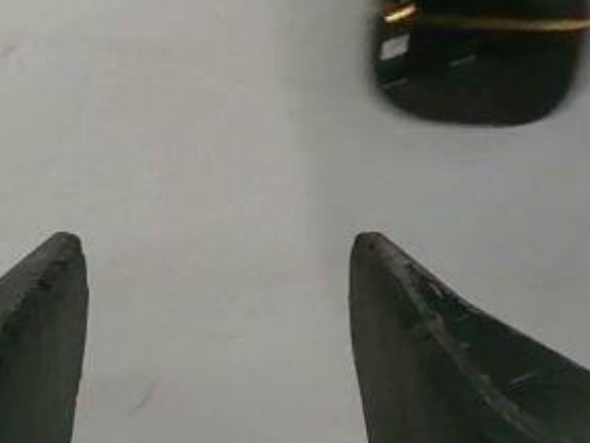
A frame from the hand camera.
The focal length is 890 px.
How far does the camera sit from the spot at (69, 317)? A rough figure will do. 13 cm
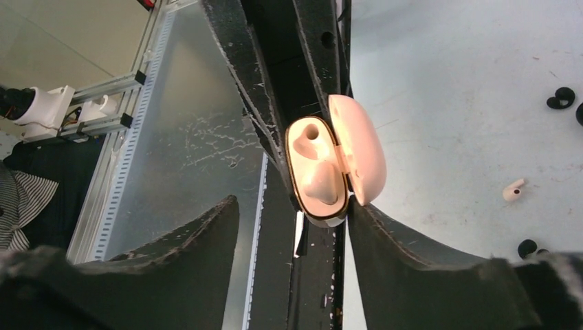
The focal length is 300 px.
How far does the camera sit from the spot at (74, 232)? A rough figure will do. 65 cm
